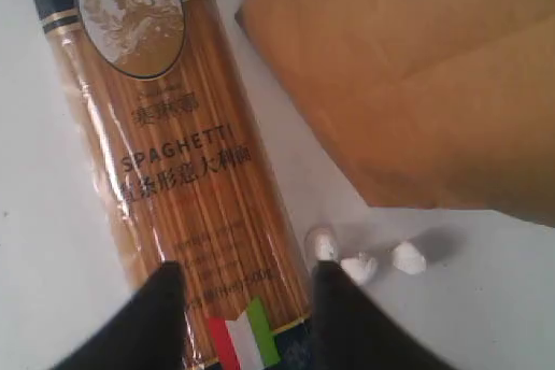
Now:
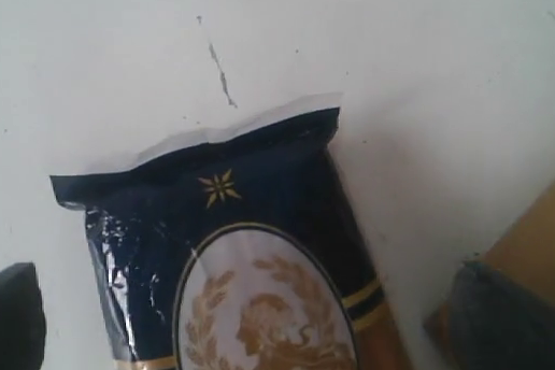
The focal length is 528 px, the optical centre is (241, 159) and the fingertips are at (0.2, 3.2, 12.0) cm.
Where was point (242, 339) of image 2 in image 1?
[115, 0]
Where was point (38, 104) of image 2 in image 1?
out of view
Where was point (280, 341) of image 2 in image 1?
[138, 3]
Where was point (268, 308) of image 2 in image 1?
out of view
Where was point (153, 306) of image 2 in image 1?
out of view
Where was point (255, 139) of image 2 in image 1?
out of view
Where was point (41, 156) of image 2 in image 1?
out of view
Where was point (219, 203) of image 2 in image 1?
out of view
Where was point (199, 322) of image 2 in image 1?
out of view
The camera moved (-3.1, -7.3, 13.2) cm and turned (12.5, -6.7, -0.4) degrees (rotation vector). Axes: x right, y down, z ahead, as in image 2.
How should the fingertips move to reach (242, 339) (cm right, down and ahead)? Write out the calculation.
Match in image 1: (115, 0)
Lens distortion: small
With the camera's turn undone = (115, 0) rotated by (-12.5, 6.7, 0.4) degrees = (183, 121)
Disparity in y = 121 − 339 = -218 px
Pixels from centre = 121 − 159 = -38 px
Depth = (focal length × move down − pixels from centre × move ahead) ÷ disparity = (528 × (-7.3) − (-38) × 13.2) ÷ (-218) = (-3854.4 − (-501.6)) ÷ (-218) = -3352.8 ÷ (-218) = 15.4 cm
Right of the camera = (x − centre x) × depth ÷ focal length = (242 − 241) × 15.4 ÷ 528 = 0.0 cm
Down from the camera = (y − centre y) × depth ÷ focal length = (339 − 159) × 15.4 ÷ 528 = 5.2 cm
Offset = (right, down, depth) − fingertips = (0.0, 5.2, 15.4) − (0.2, 3.2, 12.0) = (-0.2, 2.0, 3.4) cm
Between the fingers? no
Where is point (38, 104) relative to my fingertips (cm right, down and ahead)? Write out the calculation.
Match in image 1: out of view, so can't triangulate
Depth by eye ≈ 20.6 cm
Right of the camera = (x − centre x) × depth ÷ focal length = (38 − 241) × 20.6 ÷ 528 = -7.9 cm
Down from the camera = (y − centre y) × depth ÷ focal length = (104 − 159) × 20.6 ÷ 528 = -2.1 cm
Offset = (right, down, depth) − fingertips = (-7.9, -2.1, 20.6) − (0.2, 3.2, 12.0) = (-8.1, -5.3, 8.6) cm
Between the fingers? no
